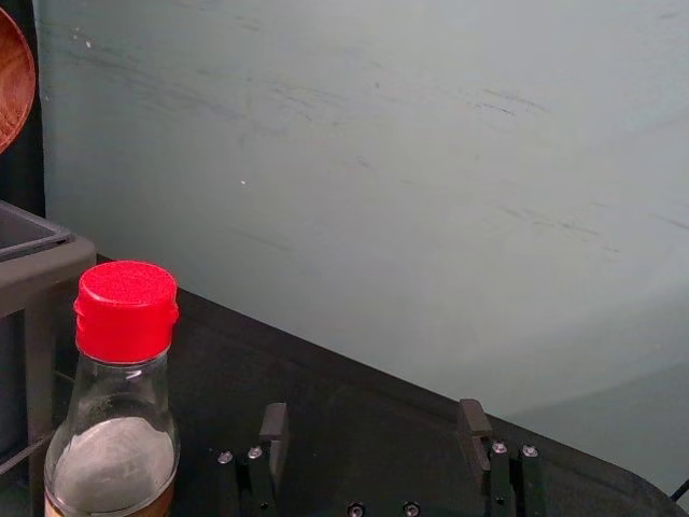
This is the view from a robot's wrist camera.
The bottle at (125, 312) appears at a camera distance of 12.8 centimetres.
Going straight from the bottle at (125, 312) to the spot at pixel (449, 364) covers 68.1 centimetres.
Looking through the camera, the spot at pixel (390, 85) is about 61.6 centimetres away.
The depth of the spot at pixel (571, 480) is 35.5 centimetres.
The distance between the lens and the spot at pixel (130, 237) is 82.7 centimetres.
